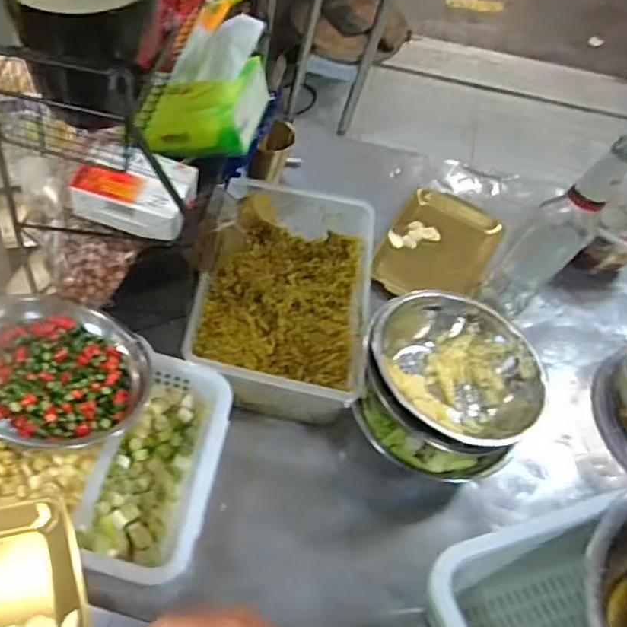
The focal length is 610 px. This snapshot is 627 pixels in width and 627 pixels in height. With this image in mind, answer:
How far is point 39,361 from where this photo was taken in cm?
53.7

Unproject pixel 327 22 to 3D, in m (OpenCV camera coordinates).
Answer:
(0.012, -0.848, 1.924)

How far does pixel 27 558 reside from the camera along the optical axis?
0.39 m

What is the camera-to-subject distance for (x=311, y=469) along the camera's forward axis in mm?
678

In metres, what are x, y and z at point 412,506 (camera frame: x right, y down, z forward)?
(0.098, 0.213, 0.681)

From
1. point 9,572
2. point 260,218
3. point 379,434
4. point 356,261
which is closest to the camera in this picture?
point 9,572

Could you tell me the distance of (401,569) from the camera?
64.4cm

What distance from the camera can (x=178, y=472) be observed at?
0.62 m

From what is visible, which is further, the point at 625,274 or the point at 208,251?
the point at 625,274

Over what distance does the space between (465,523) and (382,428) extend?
13.9 cm

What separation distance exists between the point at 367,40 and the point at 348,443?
151.9 cm

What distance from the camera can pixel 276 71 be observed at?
212.2 cm

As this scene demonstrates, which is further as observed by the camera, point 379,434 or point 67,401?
point 379,434

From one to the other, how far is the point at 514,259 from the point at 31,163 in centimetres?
61.1

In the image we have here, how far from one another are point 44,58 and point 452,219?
2.040ft

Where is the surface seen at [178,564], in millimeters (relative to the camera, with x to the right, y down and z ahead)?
(-123, 229, 519)

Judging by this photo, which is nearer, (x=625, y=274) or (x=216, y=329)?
(x=216, y=329)

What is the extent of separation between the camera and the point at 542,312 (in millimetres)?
903

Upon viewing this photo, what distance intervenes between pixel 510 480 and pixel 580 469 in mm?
86

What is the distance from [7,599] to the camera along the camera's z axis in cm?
36.4

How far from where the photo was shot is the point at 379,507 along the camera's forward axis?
675mm

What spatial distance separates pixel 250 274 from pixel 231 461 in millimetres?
254

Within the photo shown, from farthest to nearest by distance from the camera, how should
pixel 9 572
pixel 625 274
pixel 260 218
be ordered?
1. pixel 625 274
2. pixel 260 218
3. pixel 9 572
